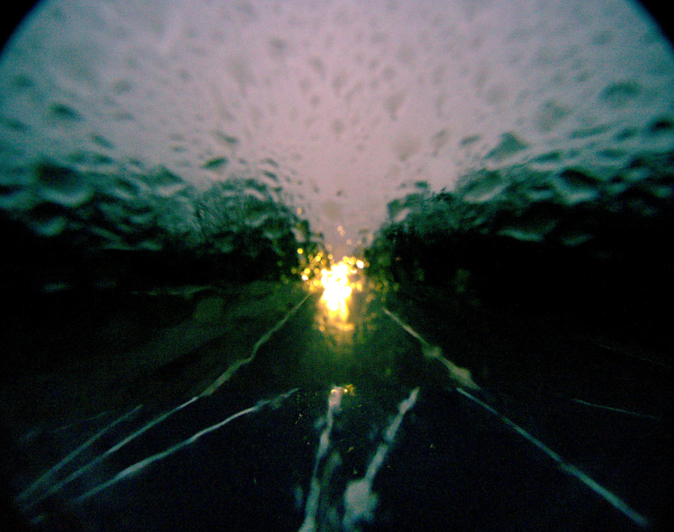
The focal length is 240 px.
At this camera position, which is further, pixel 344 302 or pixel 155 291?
pixel 155 291

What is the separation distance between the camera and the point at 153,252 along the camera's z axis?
34.8 m

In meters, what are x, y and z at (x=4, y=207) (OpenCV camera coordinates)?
(-54.81, -10.04, 38.79)

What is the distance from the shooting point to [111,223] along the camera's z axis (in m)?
32.1

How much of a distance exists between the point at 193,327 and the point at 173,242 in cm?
7004

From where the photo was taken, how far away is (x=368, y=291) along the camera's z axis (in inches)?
607

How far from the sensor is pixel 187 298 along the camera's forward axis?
50.5ft

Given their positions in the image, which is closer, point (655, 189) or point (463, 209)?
point (655, 189)

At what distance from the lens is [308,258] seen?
242ft

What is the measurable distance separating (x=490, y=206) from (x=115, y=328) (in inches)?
1245

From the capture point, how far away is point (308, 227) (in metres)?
61.8

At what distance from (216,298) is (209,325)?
8072 millimetres

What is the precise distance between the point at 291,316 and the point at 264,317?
1090mm

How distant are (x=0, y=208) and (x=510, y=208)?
75581 mm

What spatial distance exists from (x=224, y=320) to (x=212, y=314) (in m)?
1.36

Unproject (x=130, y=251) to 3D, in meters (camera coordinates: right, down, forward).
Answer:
(-10.69, -0.91, 12.20)

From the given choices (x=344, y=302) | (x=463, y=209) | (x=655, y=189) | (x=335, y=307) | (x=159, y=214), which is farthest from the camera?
(x=159, y=214)

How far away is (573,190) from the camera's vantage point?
2347cm

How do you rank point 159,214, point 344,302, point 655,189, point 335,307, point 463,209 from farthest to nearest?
point 159,214, point 463,209, point 655,189, point 344,302, point 335,307

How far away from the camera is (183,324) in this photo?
7880mm

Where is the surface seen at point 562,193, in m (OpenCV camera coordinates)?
(22.93, -7.67, 24.19)

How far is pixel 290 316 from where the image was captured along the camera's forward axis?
27.7ft

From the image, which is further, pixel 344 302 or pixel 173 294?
pixel 173 294
